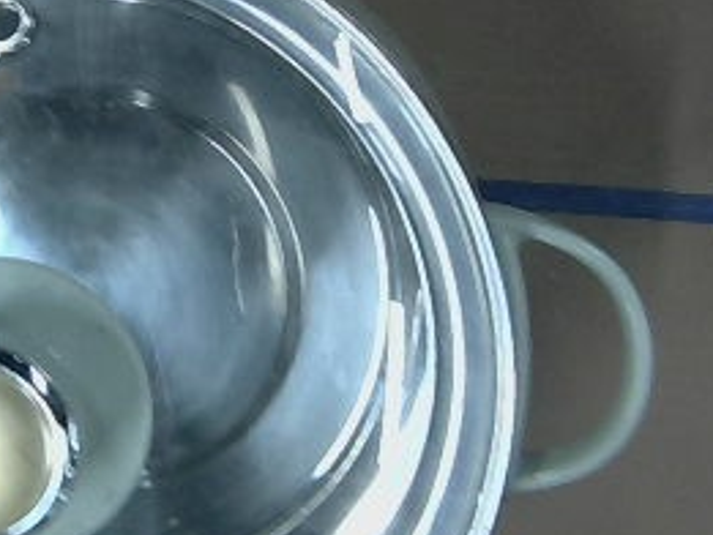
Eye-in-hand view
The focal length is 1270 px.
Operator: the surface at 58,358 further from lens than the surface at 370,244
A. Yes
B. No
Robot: B
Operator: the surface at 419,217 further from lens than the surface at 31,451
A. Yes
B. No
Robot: A
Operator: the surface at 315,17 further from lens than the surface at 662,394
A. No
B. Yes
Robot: A
